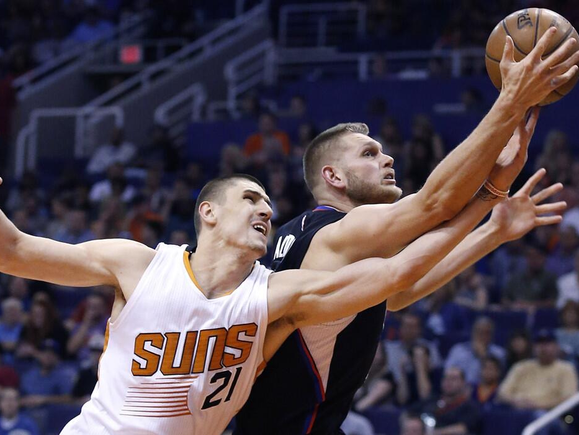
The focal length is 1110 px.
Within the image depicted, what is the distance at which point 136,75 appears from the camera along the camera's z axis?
63.6 ft

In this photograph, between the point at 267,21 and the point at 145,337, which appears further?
the point at 267,21

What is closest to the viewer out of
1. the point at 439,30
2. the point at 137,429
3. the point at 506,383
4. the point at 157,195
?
the point at 137,429

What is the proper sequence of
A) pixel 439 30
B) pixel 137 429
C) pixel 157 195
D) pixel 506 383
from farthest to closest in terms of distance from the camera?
1. pixel 439 30
2. pixel 157 195
3. pixel 506 383
4. pixel 137 429

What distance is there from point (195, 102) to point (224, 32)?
213 cm

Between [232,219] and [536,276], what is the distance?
7142 mm

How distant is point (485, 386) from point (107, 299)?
15.5 ft

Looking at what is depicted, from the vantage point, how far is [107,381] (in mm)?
4761

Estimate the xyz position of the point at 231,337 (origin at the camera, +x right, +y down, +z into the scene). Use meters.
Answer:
(-0.25, 0.52, 4.75)

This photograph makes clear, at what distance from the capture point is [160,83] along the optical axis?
18.5 m

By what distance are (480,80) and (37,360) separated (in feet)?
23.9

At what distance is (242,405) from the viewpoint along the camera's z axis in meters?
5.02

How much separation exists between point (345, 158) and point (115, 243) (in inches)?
46.2

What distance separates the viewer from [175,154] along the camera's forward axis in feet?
53.4

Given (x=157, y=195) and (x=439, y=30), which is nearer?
(x=157, y=195)

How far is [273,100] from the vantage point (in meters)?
17.2

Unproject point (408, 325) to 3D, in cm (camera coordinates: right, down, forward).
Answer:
(118, 107, 1094)

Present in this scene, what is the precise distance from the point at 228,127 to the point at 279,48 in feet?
12.6

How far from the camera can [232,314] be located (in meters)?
4.76

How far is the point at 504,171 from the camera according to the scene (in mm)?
4800

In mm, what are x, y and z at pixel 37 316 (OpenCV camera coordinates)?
(-2864, 1125, 12540)

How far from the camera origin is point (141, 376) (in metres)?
4.69

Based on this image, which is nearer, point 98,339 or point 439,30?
point 98,339
